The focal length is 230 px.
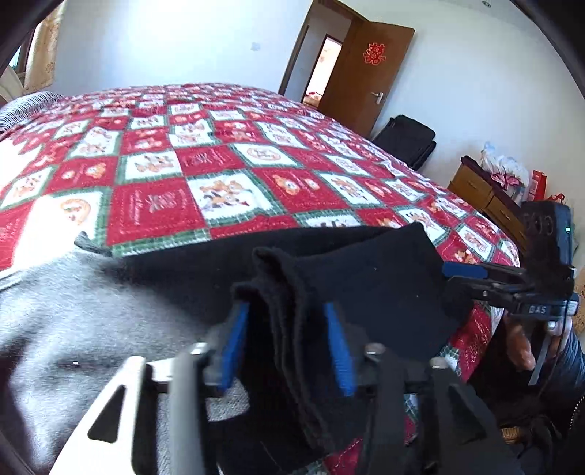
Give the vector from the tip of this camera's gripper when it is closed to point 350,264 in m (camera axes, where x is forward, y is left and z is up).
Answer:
(0.036, -0.049, 0.023)

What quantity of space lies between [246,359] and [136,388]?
65 mm

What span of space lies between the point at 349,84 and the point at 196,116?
2.68 m

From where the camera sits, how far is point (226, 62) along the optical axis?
158.5 cm

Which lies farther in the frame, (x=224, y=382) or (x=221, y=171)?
(x=221, y=171)

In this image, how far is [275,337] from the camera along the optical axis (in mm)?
107

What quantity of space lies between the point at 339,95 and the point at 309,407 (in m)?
3.14

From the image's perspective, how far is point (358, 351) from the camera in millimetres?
74

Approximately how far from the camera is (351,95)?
7.225 feet

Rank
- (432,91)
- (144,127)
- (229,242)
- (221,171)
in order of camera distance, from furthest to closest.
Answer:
(432,91) → (144,127) → (221,171) → (229,242)

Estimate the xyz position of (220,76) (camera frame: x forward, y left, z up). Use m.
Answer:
(1.685, 0.655, 1.742)

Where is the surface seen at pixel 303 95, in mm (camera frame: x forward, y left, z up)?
(3733, -359, 3097)

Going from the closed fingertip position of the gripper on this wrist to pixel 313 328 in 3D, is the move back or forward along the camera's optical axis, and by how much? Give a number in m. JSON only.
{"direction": "back", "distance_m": 0.020}

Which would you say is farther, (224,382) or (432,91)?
(432,91)

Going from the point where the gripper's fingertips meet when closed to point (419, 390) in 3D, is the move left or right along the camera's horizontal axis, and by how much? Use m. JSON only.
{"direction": "right", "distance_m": 0.048}

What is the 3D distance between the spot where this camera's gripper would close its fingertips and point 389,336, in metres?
0.08

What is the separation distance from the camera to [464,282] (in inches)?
5.84

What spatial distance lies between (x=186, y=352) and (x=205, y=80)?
2441 mm

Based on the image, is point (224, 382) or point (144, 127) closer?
point (224, 382)

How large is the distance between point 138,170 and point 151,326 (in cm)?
21.0

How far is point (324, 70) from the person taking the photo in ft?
11.18

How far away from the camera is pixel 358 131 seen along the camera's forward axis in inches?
90.55

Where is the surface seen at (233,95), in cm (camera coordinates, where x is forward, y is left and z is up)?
(77.6, 22.2, 65.8)

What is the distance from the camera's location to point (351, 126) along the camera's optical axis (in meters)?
2.35

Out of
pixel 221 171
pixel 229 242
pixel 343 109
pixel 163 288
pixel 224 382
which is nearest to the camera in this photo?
pixel 224 382

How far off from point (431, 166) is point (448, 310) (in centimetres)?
225.3

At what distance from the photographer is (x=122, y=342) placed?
3.30 inches
